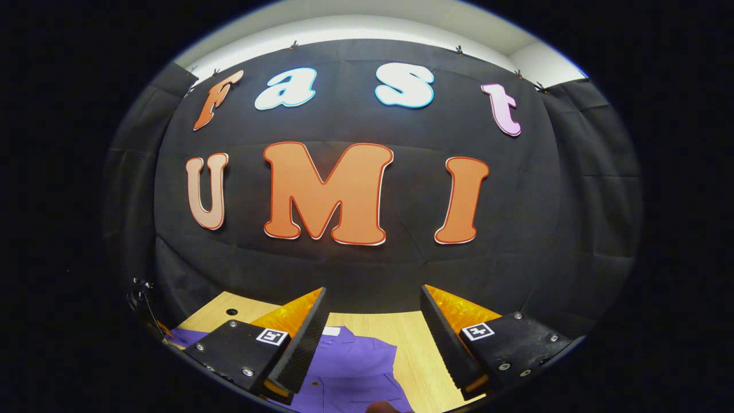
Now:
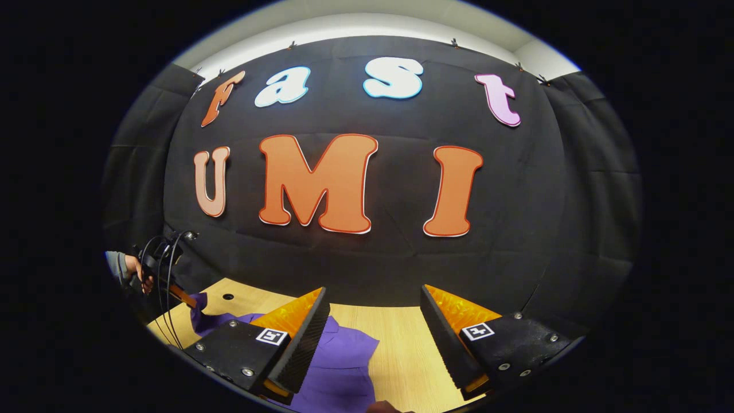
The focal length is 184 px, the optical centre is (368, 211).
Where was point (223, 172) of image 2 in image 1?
[220, 181]
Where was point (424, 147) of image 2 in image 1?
[436, 157]
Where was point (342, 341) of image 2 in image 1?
[361, 350]
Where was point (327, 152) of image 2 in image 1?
[340, 162]
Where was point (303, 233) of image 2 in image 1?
[313, 246]
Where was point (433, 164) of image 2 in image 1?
[444, 175]
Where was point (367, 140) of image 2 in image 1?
[382, 150]
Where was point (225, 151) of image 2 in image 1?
[222, 158]
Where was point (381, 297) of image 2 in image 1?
[391, 304]
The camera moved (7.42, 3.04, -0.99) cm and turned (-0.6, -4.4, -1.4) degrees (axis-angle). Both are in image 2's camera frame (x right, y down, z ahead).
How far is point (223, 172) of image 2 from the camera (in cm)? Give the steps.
Same point in image 1: (220, 181)
Lens distortion: too large to triangulate
Depth by eye ≈ 46.4 cm
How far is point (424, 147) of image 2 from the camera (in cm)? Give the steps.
Same point in image 1: (436, 157)
Lens distortion: too large to triangulate
Depth by eye ≈ 45.4 cm
